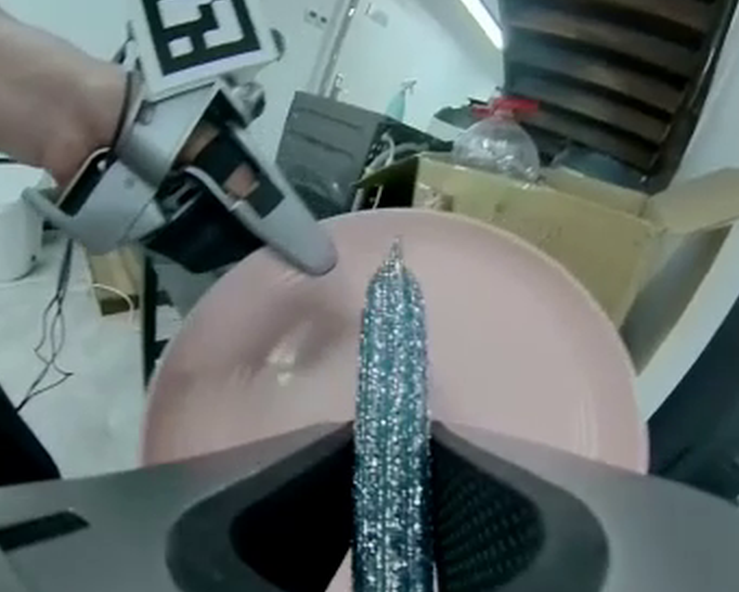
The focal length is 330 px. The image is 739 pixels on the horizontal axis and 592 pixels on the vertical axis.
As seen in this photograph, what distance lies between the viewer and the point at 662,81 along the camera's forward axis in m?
1.224

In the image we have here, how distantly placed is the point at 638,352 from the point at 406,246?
0.902 metres

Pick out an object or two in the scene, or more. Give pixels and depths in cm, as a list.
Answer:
- silvery scrubber [389, 369]: 9.4 cm

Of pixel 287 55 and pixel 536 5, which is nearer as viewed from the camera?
pixel 536 5

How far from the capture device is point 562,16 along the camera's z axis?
1343 mm

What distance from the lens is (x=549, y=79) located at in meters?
1.818

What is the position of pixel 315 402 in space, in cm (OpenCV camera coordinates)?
(-3.5, 6.7, 20.5)

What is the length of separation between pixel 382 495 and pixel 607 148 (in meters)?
2.636

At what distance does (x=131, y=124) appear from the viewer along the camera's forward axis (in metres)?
0.122

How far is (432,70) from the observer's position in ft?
10.091

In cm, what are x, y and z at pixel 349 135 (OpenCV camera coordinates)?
(-7.3, -54.3, 103.4)

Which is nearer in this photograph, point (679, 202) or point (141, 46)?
point (141, 46)

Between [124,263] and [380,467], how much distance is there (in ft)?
6.645

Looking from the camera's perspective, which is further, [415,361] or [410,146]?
[410,146]

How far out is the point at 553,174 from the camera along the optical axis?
87.5 cm

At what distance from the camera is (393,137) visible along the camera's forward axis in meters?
1.015

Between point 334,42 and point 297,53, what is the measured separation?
0.359 meters

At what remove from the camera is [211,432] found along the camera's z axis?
17.8cm
